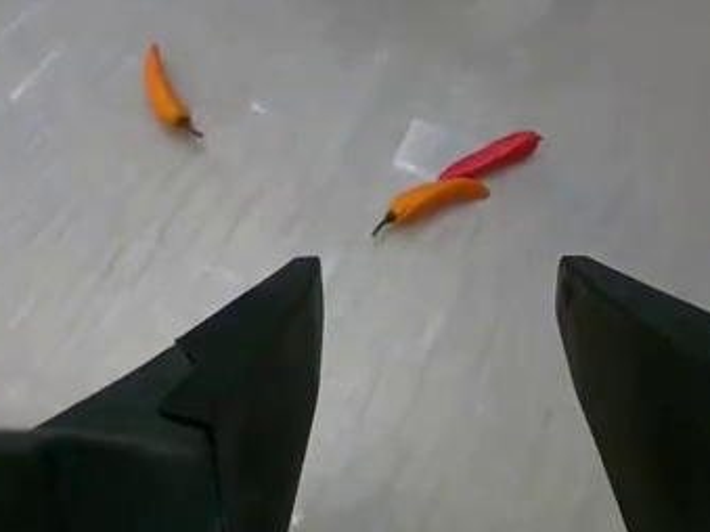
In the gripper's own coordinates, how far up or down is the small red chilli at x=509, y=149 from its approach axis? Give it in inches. It's 1.9 inches down in the gripper's frame.
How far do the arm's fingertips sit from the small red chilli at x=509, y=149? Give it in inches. My estimate: 9.6 inches.
